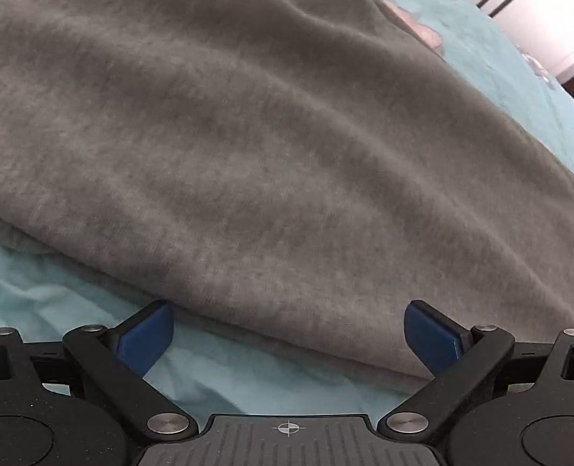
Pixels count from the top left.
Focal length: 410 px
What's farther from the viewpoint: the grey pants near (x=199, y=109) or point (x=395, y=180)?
point (x=395, y=180)
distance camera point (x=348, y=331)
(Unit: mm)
I'd estimate 166 mm.
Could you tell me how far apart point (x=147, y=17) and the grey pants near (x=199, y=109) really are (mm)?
roughly 63 mm
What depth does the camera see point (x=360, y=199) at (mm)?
The camera is 196 mm from point (x=360, y=199).
